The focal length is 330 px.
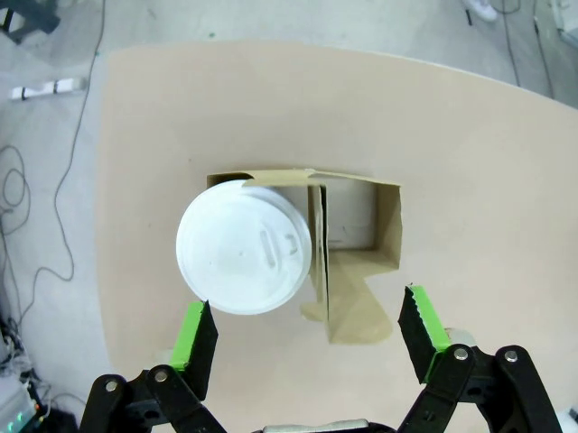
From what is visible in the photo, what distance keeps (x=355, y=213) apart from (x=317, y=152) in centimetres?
8.5

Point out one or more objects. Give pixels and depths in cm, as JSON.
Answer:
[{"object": "carrier", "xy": [357, 238], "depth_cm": 38.9}]

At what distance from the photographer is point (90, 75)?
1206 millimetres

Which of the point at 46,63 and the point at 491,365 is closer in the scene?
the point at 491,365

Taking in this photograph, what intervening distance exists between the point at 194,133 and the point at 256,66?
0.11 metres

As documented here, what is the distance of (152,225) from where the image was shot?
0.38 m

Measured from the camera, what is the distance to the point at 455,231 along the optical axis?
391 mm

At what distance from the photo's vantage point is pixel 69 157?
124.6cm

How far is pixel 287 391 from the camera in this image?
41.2 cm

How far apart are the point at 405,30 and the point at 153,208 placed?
129.7 centimetres

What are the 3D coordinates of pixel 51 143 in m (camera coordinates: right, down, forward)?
(-1.126, -0.368, 1.241)

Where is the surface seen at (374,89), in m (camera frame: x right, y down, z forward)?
(0.104, -0.161, 0.370)

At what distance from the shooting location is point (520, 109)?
0.37m

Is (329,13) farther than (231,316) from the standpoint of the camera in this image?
Yes

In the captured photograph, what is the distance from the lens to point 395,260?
33.0 centimetres

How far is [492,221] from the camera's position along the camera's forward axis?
15.39 inches

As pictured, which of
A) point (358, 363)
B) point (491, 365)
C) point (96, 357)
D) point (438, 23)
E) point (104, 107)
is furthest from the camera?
point (96, 357)

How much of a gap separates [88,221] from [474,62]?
1.86 meters
